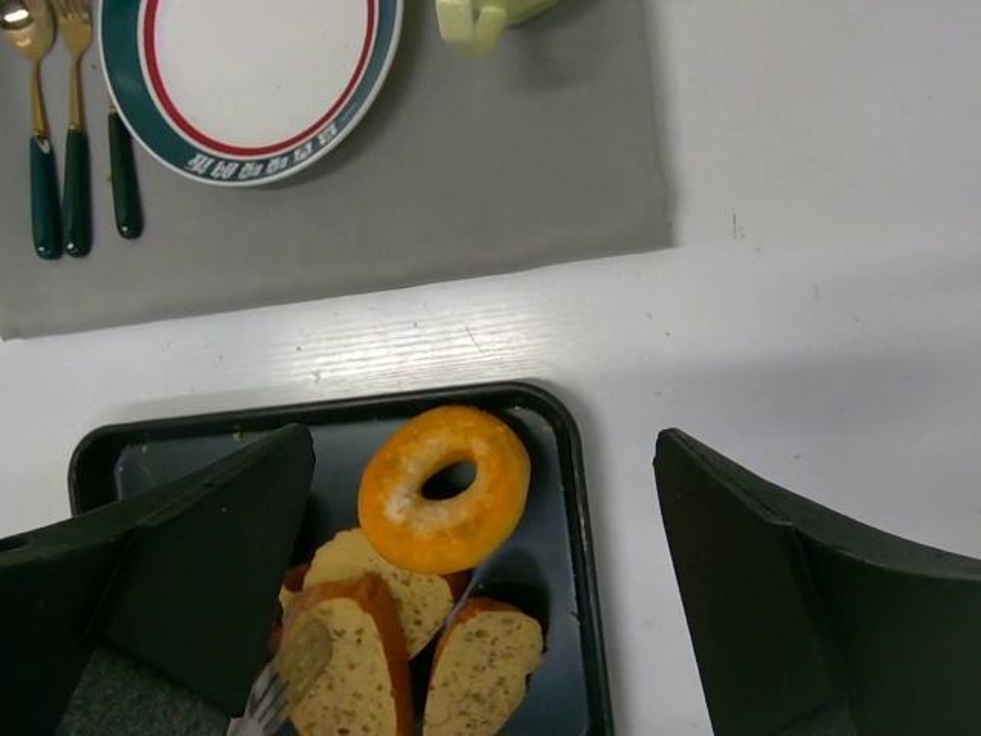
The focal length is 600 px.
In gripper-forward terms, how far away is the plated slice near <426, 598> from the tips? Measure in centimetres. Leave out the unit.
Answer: 3.6
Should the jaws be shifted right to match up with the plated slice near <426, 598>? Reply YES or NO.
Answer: NO.
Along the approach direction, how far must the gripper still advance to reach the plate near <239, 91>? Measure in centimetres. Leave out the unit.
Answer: 28.2
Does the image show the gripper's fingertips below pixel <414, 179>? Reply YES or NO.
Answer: YES.
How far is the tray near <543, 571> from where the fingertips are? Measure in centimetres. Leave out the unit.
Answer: 22.7
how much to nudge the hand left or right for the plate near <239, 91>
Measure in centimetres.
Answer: left 15.9
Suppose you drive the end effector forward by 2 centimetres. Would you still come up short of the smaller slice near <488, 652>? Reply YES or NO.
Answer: NO.
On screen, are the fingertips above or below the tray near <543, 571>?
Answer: Above.
